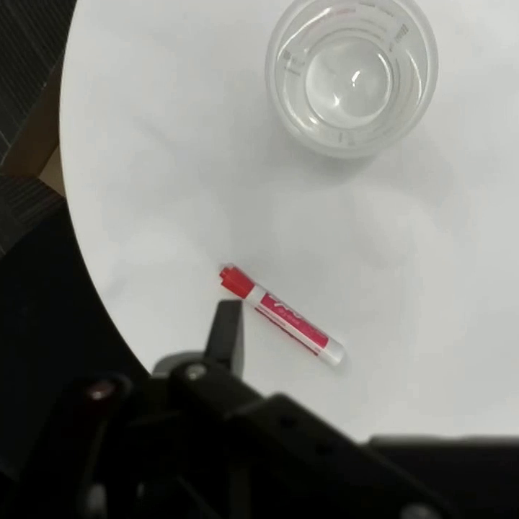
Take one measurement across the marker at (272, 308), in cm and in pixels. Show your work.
Physical size ≈ 12.2 cm
Edges: (221, 271), (341, 359)
Apparent size = √((341 - 221)² + (359 - 271)²) = 149 px
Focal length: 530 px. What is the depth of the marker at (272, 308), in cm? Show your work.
Distance from the camera = focal length · physical size / apparent size = 530 · 12.2 / 149 = 43.4 cm
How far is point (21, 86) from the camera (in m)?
1.119
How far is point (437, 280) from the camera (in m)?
0.422
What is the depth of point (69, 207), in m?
0.440
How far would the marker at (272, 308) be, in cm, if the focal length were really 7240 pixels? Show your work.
Distance from the camera = focal length · physical size / apparent size = 7240 · 12.2 / 149 = 592.8 cm
